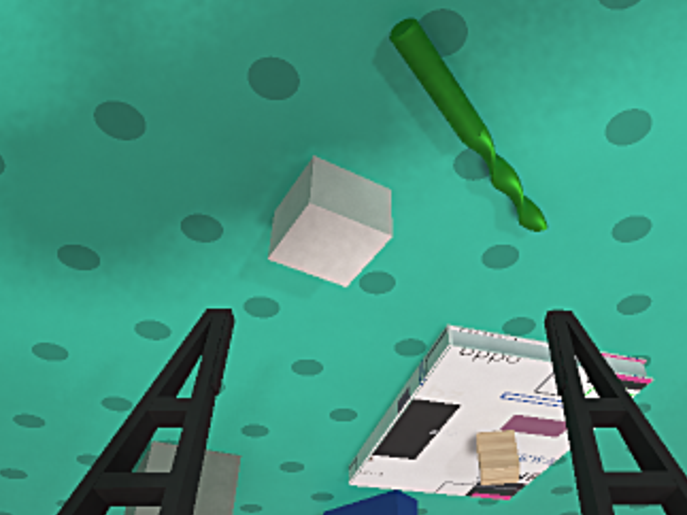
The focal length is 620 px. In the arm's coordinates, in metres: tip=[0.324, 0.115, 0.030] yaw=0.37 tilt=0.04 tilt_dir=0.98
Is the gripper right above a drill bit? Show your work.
Drill bit: pixel (462, 115)
Where the gripper would land: (381, 40)
Gap right in the image ~ 0.027 m
Gap up in the image ~ -0.022 m
Image right, in the arm's axes = (cos(yaw), sin(yaw)) = (cos(0.37), sin(0.37)) = (0.932, 0.362)
Image up, in the arm's axes = (-sin(yaw), cos(yaw)) = (-0.362, 0.932)
Move = gap right * image right + gap up * image up = 0.027 * (0.932, 0.362) + (-0.022) * (-0.362, 0.932) = (0.033, -0.011) m
Goal = tip + move = (0.324, 0.115) + (0.033, -0.011) = (0.357, 0.104) m
Length of the move = sqrt(0.033**2 + (-0.011)**2) = 0.035 m
Lined up (within 0.02 m)? 0.035 >= 0.02, so no
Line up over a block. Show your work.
Block: pixel (330, 222)
Where the gripper would land: (381, 40)
Gap right in the image ~ -0.019 m
Gap up in the image ~ -0.057 m
Image right, in the arm's axes = (cos(yaw), sin(yaw)) = (cos(0.37), sin(0.37)) = (0.932, 0.362)
Image up, in the arm's axes = (-sin(yaw), cos(yaw)) = (-0.362, 0.932)
Move = gap right * image right + gap up * image up = -0.019 * (0.932, 0.362) + (-0.057) * (-0.362, 0.932) = (0.003, -0.060) m
Goal = tip + move = (0.324, 0.115) + (0.003, -0.060) = (0.327, 0.055) m
Length of the move = sqrt(0.003**2 + (-0.060)**2) = 0.060 m
Lined up before the move (within 0.02 m)? 0.060 >= 0.02, so no
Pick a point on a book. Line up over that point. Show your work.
Book: pixel (471, 403)
Where the gripper would land: (381, 40)
Gap right in the image ~ 0.049 m
Gap up in the image ~ -0.216 m
Image right, in the arm's axes = (cos(yaw), sin(yaw)) = (cos(0.37), sin(0.37)) = (0.932, 0.362)
Image up, in the arm's axes = (-sin(yaw), cos(yaw)) = (-0.362, 0.932)
Move = gap right * image right + gap up * image up = 0.049 * (0.932, 0.362) + (-0.216) * (-0.362, 0.932) = (0.124, -0.184) m
Goal = tip + move = (0.324, 0.115) + (0.124, -0.184) = (0.448, -0.069) m
Length of the move = sqrt(0.124**2 + (-0.184)**2) = 0.222 m
Lined up before the move (within 0.02 m)? 0.222 >= 0.02, so no
